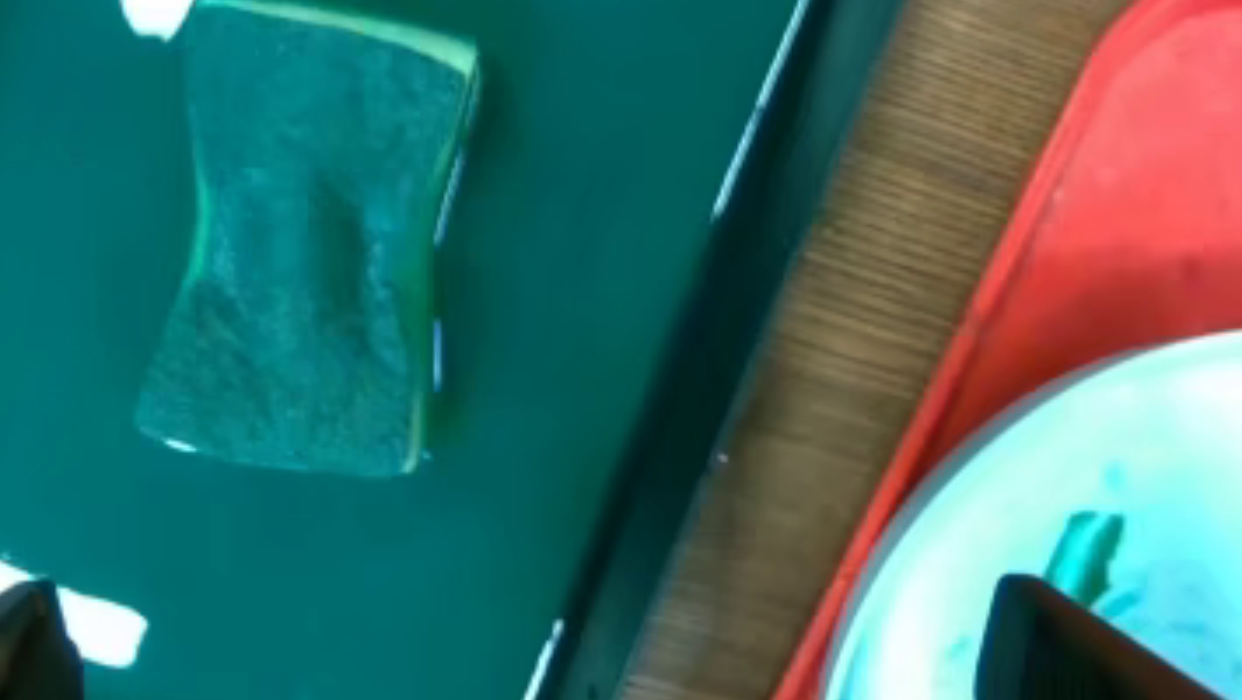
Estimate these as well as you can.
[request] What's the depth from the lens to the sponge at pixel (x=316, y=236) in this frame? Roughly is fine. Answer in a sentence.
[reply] The sponge at pixel (x=316, y=236) appears at a camera distance of 22 cm.
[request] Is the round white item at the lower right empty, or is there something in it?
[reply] Something is in it
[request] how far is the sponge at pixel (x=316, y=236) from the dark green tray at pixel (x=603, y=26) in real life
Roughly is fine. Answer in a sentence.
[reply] Measured in 3D, the distance from the dark green tray at pixel (x=603, y=26) to the sponge at pixel (x=316, y=236) is 7 cm.
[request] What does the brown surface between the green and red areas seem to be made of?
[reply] Wood, or something wood-look
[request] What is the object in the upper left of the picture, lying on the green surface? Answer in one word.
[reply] Sponge
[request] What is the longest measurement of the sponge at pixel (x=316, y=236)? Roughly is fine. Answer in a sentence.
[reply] Tip to tip, the sponge at pixel (x=316, y=236) measures about 9 cm.
